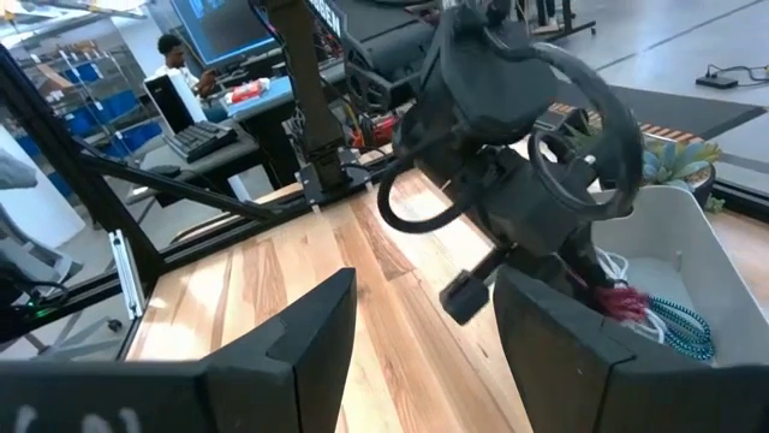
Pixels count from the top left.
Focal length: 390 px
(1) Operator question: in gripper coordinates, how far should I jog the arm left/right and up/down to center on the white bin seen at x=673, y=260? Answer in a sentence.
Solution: The sideways and vertical offset from the gripper's axis to the white bin seen at x=673, y=260 is 26.6 centimeters right and 11.5 centimeters down.
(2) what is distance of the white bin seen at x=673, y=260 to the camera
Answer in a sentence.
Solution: In this image, the depth of the white bin seen at x=673, y=260 is roughly 37.5 centimeters.
